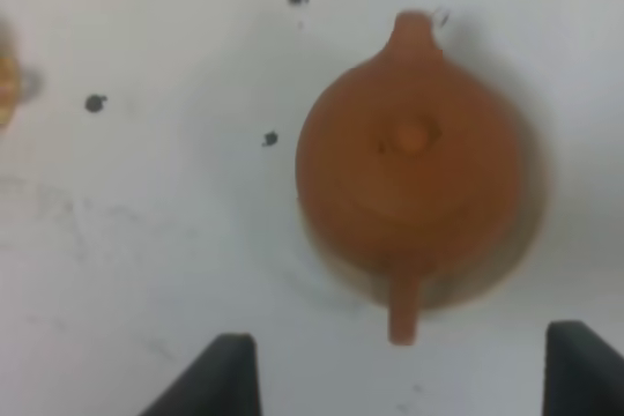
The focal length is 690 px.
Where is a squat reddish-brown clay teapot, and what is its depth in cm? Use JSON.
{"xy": [410, 153], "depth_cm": 23.8}
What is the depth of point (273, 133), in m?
0.320
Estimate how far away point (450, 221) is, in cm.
24.2
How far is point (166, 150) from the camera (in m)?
0.323
